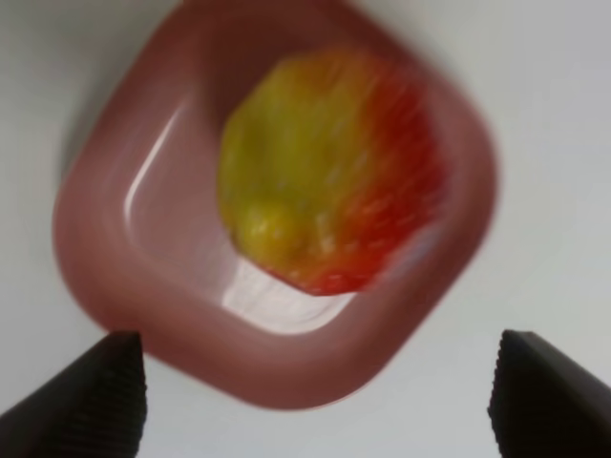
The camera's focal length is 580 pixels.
- Which direction and how far sideways to align the fingertips with the bowl located at [142, 276]? Measure in cm. No need to be exact.
= left by 6
- how far ahead along the gripper direction is the bowl located at [142, 276]
Measure in cm. No need to be exact. Digits only.
= 9
